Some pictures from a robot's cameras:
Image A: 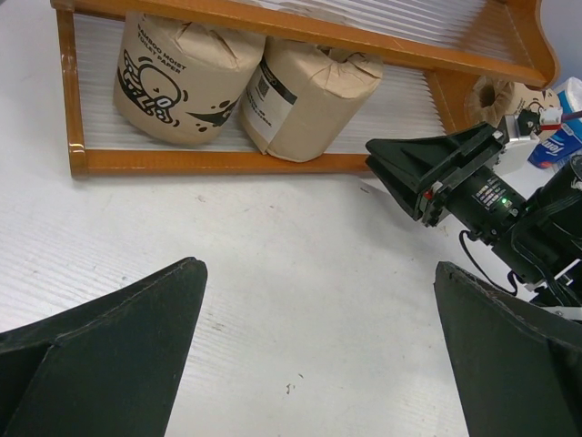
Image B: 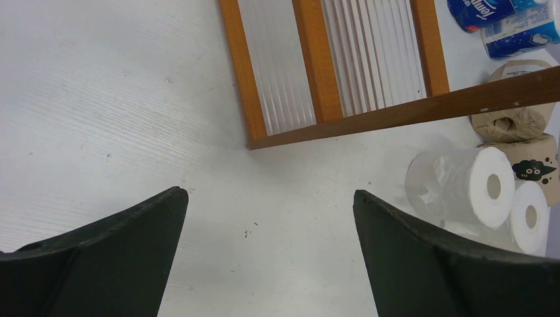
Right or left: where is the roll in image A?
Left
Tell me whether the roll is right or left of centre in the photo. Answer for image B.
Right
